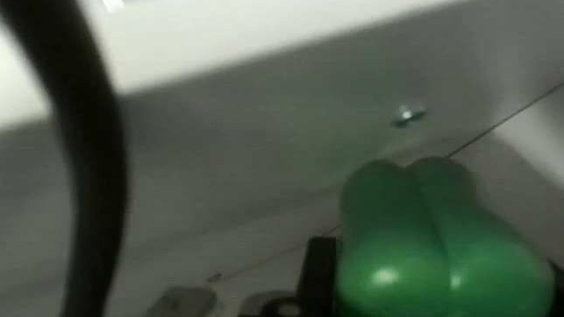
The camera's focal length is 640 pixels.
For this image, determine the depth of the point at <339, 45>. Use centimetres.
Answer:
The point at <339, 45> sits about 8.4cm away.
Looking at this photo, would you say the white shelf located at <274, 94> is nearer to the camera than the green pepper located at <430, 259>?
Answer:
Yes.
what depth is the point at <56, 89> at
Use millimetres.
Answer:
The point at <56, 89> sits about 63mm away.
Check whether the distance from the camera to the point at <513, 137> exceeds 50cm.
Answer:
No.
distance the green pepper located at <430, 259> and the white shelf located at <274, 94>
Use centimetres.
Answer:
Estimated: 5.4cm.
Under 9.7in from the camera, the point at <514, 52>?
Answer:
Yes.
